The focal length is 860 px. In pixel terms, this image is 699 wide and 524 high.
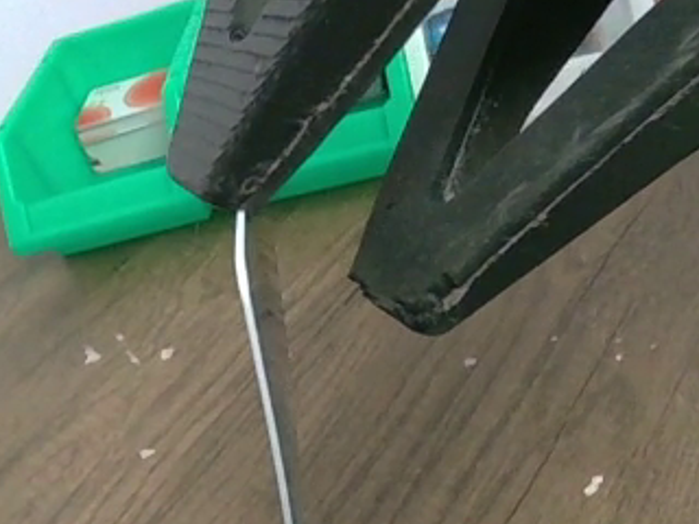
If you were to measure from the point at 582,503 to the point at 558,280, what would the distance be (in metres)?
0.115

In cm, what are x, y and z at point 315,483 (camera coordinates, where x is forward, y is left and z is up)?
(32.8, 1.3, -8.6)

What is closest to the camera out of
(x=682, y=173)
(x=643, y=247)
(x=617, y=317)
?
(x=617, y=317)

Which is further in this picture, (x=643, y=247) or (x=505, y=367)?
(x=643, y=247)

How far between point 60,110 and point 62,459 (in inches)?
10.75

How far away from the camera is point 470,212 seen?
0.094 metres

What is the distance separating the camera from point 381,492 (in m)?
0.317

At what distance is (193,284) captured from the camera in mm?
456

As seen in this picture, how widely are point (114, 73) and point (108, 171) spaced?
0.237 ft

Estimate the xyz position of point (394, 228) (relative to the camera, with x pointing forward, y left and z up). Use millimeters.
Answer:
(103, -5, 4)

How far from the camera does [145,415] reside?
385 mm

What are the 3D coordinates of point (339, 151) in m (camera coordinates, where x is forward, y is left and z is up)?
(0.450, 0.006, 0.057)

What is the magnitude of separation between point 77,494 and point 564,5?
313mm

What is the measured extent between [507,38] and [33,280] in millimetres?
451

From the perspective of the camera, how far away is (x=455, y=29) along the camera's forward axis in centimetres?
11.4

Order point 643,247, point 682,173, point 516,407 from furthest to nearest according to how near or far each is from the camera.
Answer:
1. point 682,173
2. point 643,247
3. point 516,407

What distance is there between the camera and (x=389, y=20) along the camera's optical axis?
7.2cm

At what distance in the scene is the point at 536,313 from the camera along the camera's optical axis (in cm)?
36.8

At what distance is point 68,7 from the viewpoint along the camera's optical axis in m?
0.716

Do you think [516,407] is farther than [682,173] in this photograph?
No

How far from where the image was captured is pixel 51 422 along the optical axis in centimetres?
40.0

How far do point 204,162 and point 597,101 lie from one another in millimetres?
40
